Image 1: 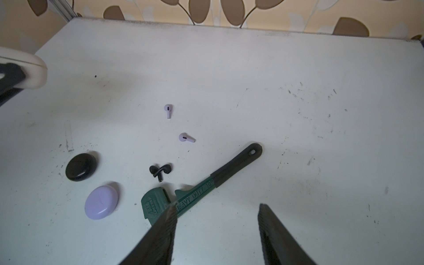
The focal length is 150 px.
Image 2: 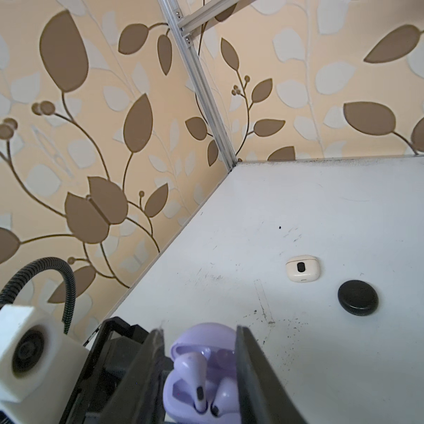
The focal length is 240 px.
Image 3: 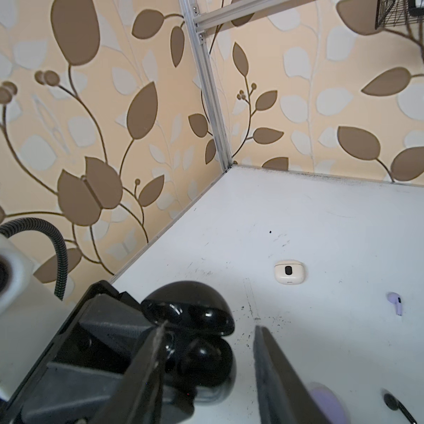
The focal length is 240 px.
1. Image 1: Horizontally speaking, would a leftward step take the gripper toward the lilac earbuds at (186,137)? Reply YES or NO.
YES.
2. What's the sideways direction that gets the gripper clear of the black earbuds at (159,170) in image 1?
Right.
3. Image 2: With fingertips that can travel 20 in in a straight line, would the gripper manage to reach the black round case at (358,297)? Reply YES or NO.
YES.
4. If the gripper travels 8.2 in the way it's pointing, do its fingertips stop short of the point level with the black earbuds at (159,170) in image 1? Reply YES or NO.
NO.
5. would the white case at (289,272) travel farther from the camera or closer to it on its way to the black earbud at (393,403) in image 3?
Closer.
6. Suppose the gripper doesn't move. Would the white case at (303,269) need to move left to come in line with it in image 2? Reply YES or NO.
YES.
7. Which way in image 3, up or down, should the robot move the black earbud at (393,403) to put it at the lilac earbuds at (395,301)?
Up.
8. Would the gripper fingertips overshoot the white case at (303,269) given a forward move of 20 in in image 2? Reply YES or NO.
YES.
